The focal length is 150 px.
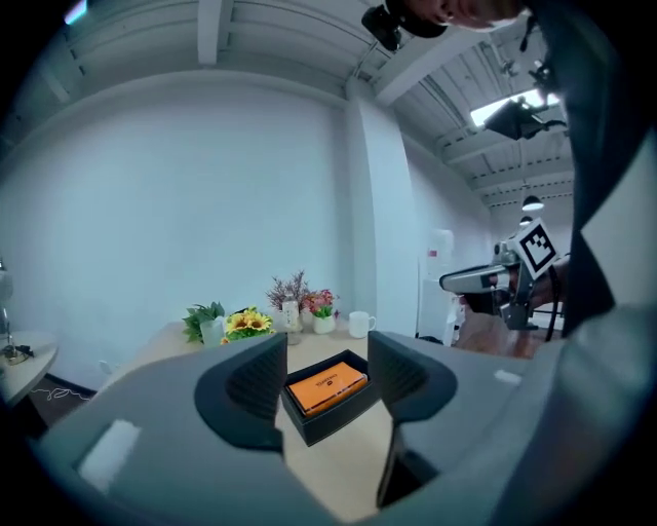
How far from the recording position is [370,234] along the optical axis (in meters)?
1.070

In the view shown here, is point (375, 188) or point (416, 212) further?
point (416, 212)

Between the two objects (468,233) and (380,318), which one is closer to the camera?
(380,318)

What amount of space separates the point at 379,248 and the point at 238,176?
1056 millimetres

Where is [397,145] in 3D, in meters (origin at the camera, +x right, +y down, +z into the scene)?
(0.665, -1.105, 1.200)

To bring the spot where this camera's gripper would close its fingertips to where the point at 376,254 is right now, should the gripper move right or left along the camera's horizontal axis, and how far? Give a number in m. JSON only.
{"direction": "right", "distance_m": 0.321}

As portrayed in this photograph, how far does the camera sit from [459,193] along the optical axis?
94.58 inches

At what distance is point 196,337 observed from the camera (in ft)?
1.679

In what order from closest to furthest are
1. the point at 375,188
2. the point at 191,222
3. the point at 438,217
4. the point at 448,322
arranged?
the point at 191,222, the point at 375,188, the point at 448,322, the point at 438,217

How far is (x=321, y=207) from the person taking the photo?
44.10 inches

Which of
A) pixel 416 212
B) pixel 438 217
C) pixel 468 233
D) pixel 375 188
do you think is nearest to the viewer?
pixel 375 188

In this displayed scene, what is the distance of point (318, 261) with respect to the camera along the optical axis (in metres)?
1.108

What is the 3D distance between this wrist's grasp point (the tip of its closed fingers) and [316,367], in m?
0.294

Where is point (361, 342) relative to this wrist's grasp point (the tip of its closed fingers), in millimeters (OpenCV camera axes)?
(128, 273, 461)

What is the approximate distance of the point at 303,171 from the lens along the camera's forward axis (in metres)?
1.049

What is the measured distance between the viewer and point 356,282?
3.960 ft

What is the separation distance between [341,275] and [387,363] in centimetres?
111.4

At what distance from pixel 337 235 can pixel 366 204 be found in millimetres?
320

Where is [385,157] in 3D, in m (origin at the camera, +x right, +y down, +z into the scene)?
(0.479, -0.863, 1.107)

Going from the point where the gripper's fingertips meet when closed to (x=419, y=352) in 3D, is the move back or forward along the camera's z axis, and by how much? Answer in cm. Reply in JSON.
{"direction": "back", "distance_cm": 4.5}

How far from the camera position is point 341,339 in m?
0.610

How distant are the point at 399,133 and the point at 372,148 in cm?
60.8

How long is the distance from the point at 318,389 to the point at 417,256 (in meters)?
1.282

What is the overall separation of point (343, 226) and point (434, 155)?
232.3 centimetres

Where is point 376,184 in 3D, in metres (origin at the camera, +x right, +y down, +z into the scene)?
(0.356, -0.567, 1.046)

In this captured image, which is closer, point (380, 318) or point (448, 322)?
point (380, 318)

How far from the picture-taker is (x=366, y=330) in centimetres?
61.0
